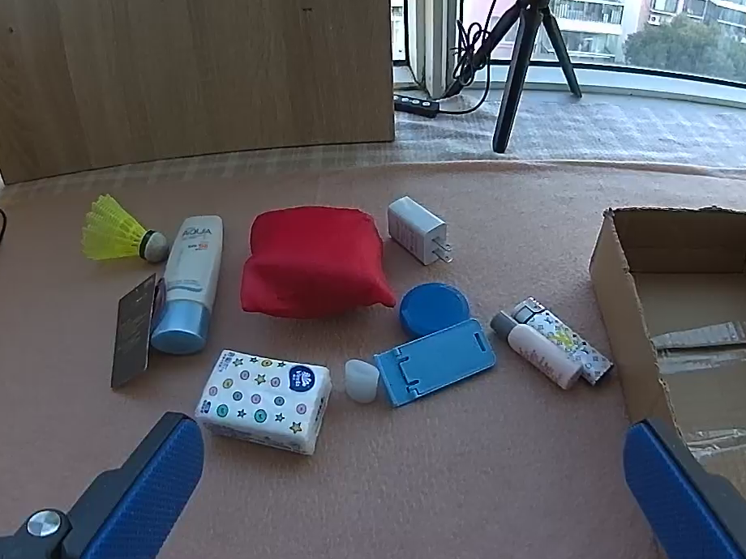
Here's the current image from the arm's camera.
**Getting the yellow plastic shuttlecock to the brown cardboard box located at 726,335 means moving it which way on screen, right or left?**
Right.

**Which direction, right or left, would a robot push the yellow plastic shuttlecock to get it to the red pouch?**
Right.

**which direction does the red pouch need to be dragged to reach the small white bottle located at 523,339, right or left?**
Right.

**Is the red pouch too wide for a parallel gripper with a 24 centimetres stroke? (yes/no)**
No.

